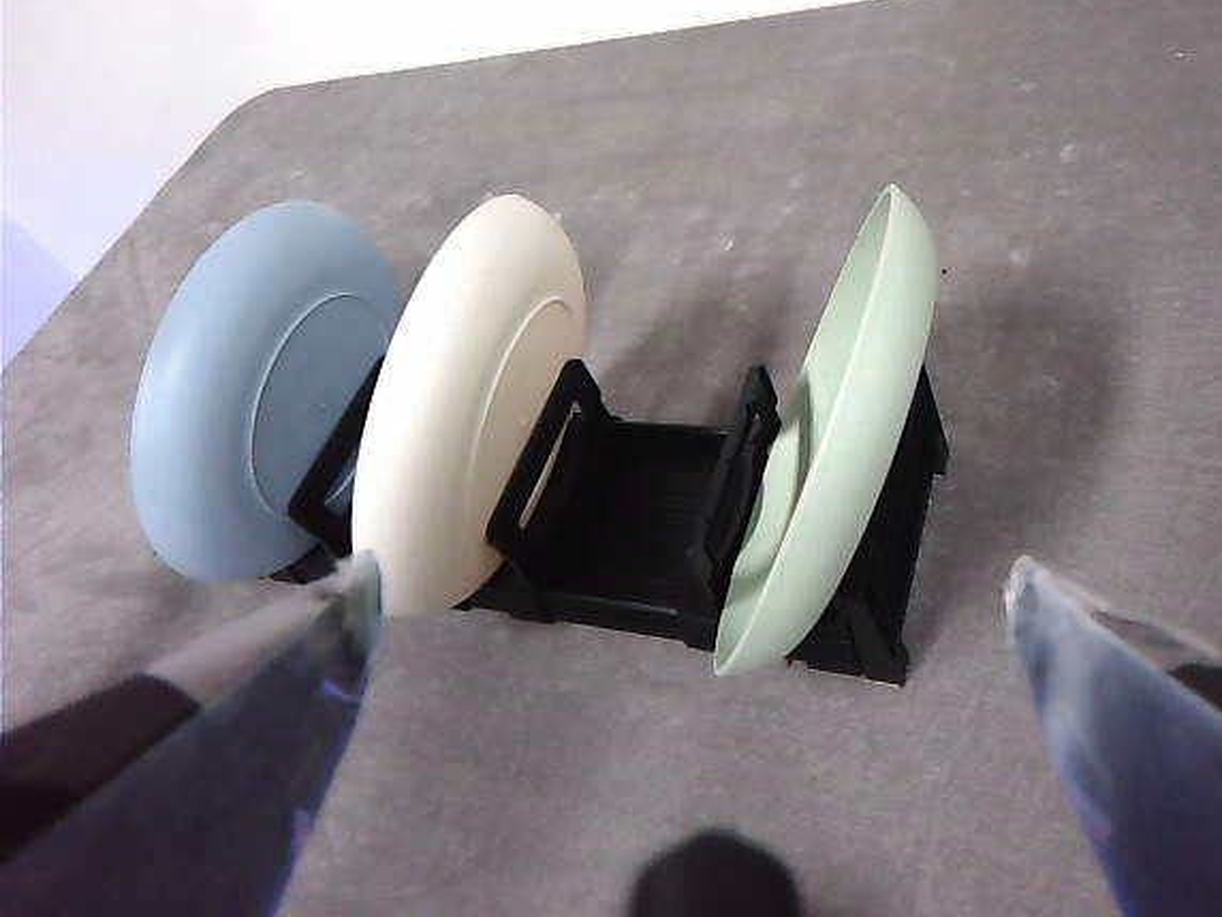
For a 200 mm opening, is the blue plate narrow enough?
=> yes
Sanity check: how long is the blue plate really?
=> I'd guess 182 mm.
whats closer to the camera the rack or the blue plate
=> That's the blue plate.
